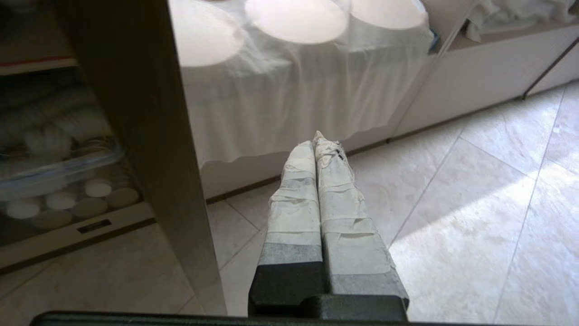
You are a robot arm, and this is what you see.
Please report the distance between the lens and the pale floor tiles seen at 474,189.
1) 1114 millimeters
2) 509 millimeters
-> 1
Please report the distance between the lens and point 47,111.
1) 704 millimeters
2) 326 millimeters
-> 1
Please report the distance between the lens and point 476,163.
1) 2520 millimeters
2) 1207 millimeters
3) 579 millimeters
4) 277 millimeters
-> 2
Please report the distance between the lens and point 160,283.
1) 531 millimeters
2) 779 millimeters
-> 2
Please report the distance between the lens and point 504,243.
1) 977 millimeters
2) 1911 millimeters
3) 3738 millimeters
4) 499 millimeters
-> 1
